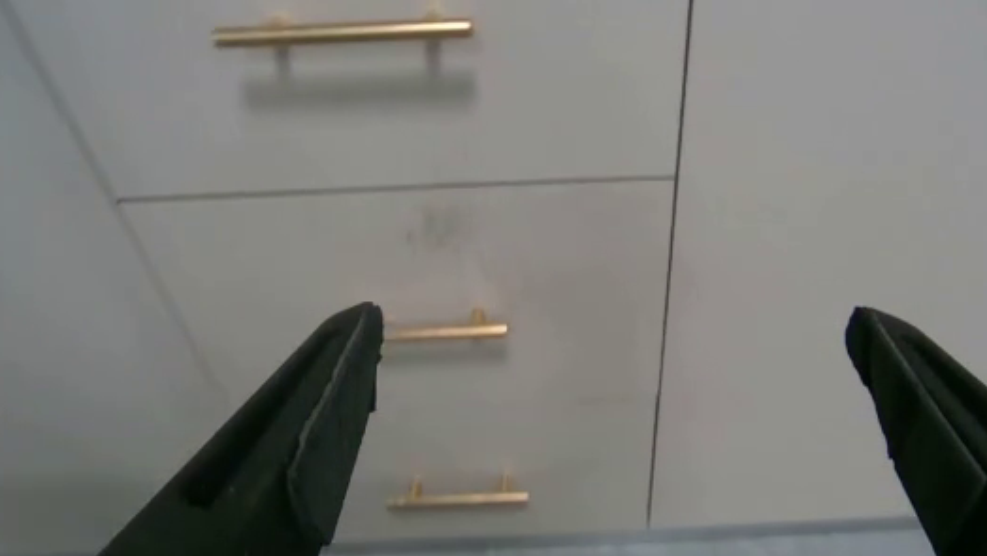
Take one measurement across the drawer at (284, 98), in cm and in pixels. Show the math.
Actual size ~ 41.2 cm
Edge pixels: (64, 98), (679, 98)
Size in the image = 679 - 64 = 615 px
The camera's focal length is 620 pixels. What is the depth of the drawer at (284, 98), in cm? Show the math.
Distance from the camera = focal length * actual size / size in the image = 620 * 41.2 / 615 = 41.5 cm
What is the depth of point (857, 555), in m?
0.780
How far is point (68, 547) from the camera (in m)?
0.793
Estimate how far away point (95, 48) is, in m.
0.383
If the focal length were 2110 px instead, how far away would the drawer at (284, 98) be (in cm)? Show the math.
Distance from the camera = focal length * actual size / size in the image = 2110 * 41.2 / 615 = 141.4 cm
